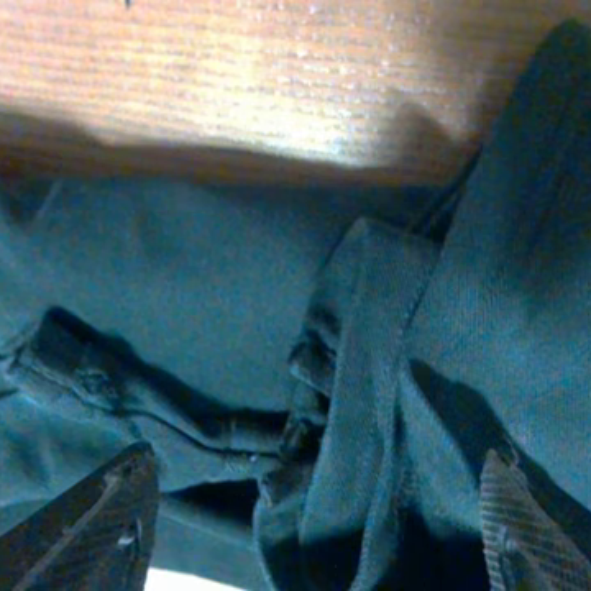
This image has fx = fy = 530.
Q1. What distance along the pointing axis separates the jaws from the dark cloth at pixel <322, 337> (millimeters)? No need to be exact.
A1. Close to 48 mm.

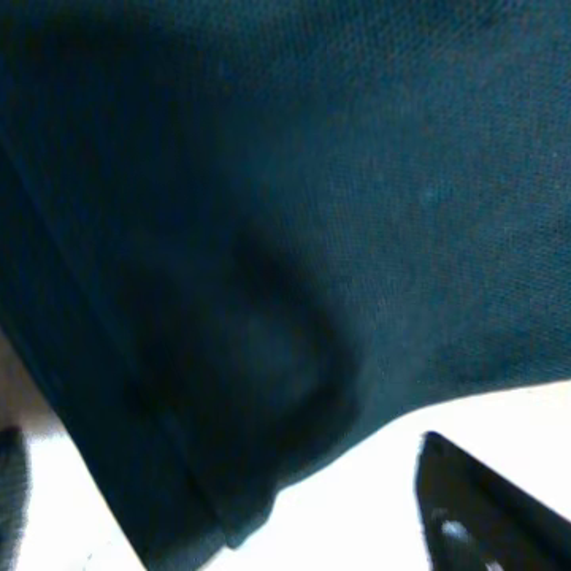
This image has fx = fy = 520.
Q2. What distance along the pointing axis separates the jaws from the dark cloth at pixel <322, 214> (millimeters)? No need to be exact.
A2. Close to 19 mm.

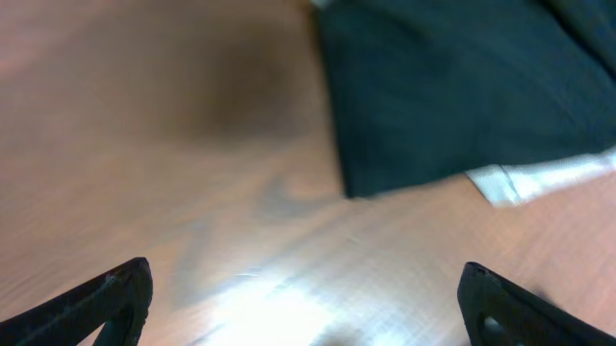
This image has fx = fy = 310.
Q3. What distance along the pointing axis separates the jaws from the dark cloth at pixel <472, 80> (millimeters)? No need to be exact.
A3. Close to 164 mm.

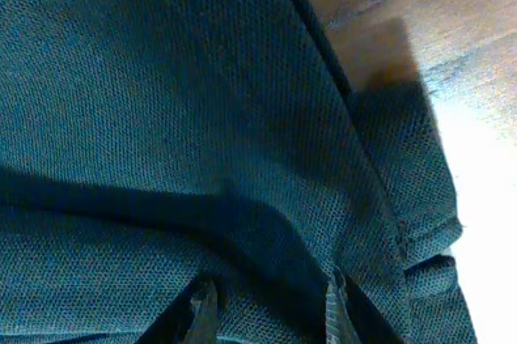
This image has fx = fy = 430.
Q4. What distance along the pointing axis separates the jaws from the dark cloth at pixel <123, 144> (millimeters)? No need to be exact.
A4. Close to 20 mm.

